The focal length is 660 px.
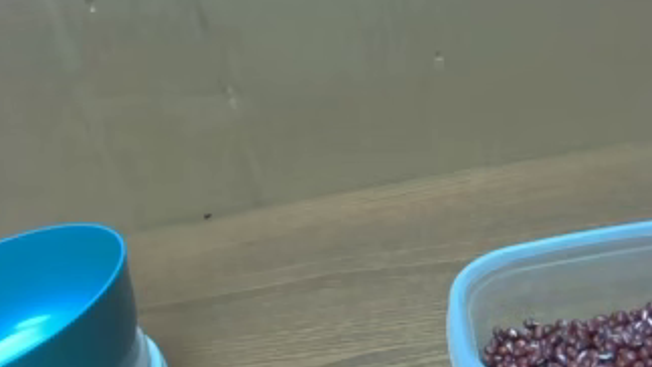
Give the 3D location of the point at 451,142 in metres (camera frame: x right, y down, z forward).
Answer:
(0.114, -0.037, 0.600)

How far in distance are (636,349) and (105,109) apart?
0.503 meters

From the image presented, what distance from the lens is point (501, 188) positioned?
56.0 cm

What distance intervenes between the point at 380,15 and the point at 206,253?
0.256 meters

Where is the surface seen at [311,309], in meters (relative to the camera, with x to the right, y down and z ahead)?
(-0.010, 0.090, 0.464)

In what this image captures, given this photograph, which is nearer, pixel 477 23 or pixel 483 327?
pixel 483 327

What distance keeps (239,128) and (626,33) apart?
0.346 metres

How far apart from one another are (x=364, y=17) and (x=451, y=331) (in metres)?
0.344

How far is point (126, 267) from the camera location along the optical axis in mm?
368

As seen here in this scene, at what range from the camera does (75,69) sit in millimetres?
611

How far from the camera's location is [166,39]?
590 millimetres

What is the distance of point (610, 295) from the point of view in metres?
0.336

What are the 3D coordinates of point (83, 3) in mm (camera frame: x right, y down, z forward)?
(-212, -158, 584)

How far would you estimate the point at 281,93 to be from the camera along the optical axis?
60.0 centimetres

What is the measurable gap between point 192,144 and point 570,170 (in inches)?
13.55

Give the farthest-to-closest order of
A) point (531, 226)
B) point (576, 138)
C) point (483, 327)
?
point (576, 138) > point (531, 226) > point (483, 327)

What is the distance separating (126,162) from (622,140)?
46.4cm

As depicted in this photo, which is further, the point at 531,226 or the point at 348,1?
the point at 348,1

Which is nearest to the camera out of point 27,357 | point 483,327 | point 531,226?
point 27,357

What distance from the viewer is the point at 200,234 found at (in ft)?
2.039

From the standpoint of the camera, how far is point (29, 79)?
2.032 ft

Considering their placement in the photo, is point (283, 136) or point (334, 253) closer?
point (334, 253)

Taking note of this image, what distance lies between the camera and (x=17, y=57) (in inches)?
24.10
